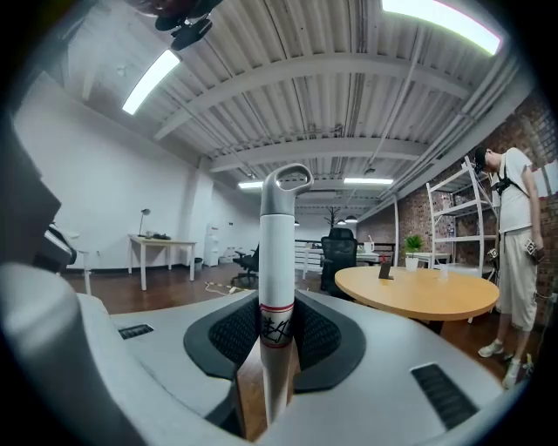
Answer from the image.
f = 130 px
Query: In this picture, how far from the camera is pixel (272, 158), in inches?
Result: 157.0 in
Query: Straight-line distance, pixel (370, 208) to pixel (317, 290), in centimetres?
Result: 687.4 cm
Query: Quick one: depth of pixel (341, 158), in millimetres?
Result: 4349 mm
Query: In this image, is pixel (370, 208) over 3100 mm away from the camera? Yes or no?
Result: yes
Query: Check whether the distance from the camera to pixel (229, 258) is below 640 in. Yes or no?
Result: yes
